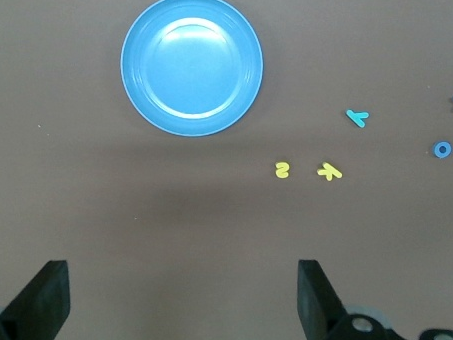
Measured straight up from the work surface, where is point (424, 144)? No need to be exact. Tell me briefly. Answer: Its height is 0 millimeters.
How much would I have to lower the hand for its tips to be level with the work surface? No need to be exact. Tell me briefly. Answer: The drop is 418 millimeters.
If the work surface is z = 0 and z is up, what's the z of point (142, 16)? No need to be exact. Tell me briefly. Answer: Its height is 24 millimeters.
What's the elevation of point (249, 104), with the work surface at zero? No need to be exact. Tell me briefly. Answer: It's 27 millimeters up.
